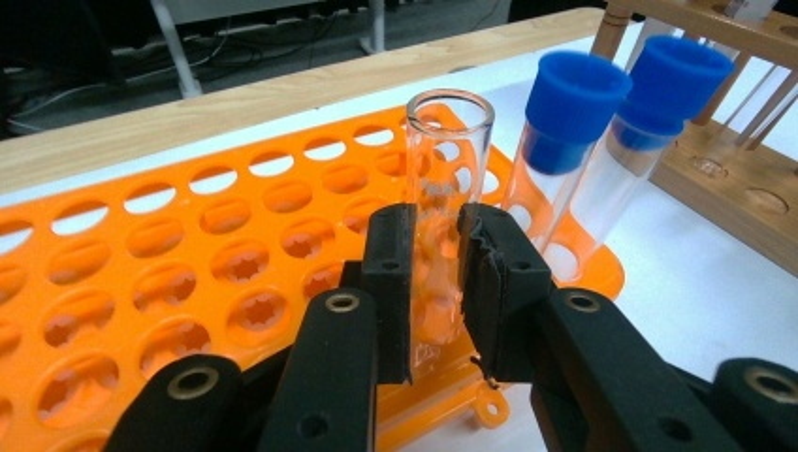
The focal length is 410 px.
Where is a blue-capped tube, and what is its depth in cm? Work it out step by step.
Pixel: (580, 89)
Opposite edges: (509, 211), (595, 56)
Apparent size = √((595 - 509)² + (211 - 56)²) = 177 px
Real size ≈ 3.3 cm
Distance = focal length × real size / apparent size = 410 × 3.3 / 177 = 7.6 cm
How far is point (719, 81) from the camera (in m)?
0.076
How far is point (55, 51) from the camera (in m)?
1.298
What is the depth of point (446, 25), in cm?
201.0
